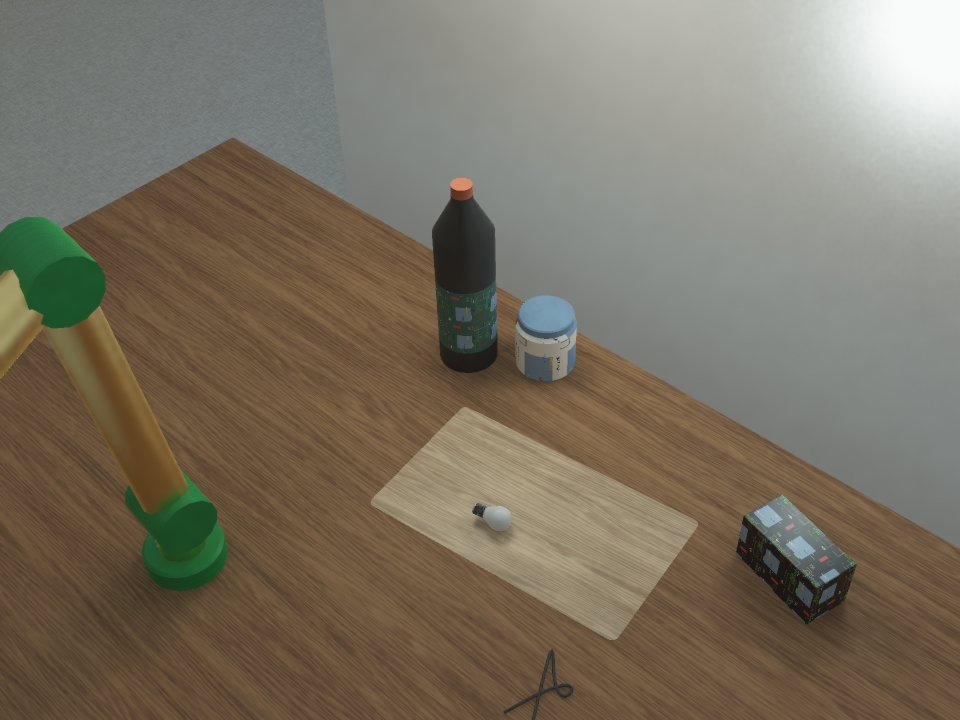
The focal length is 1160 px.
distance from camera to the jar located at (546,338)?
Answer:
166 centimetres
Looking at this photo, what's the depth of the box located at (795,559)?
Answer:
138 centimetres
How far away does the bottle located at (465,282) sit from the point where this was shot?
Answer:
162 centimetres
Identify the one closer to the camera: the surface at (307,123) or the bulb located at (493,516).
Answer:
the bulb located at (493,516)
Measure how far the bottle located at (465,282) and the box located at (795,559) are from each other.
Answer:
58 centimetres
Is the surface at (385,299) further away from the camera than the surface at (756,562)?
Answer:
yes
